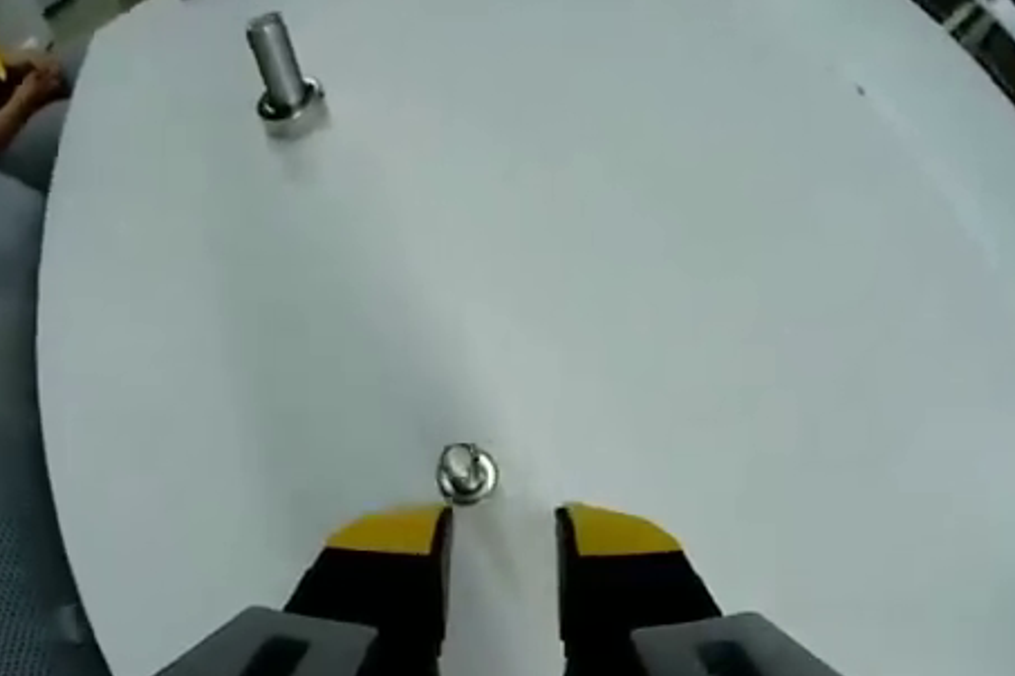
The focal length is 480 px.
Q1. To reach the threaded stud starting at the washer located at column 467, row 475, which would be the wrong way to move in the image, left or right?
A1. Right.

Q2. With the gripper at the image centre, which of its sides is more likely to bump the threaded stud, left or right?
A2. Left.

